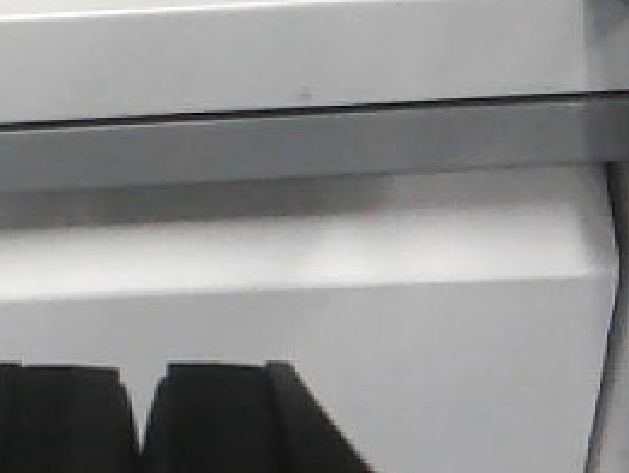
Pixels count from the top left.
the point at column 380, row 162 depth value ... 256 millimeters.
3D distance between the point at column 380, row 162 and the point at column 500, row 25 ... 38 millimeters.
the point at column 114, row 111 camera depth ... 236 millimeters.
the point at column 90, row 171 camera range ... 245 millimeters.
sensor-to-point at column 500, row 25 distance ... 241 millimeters.
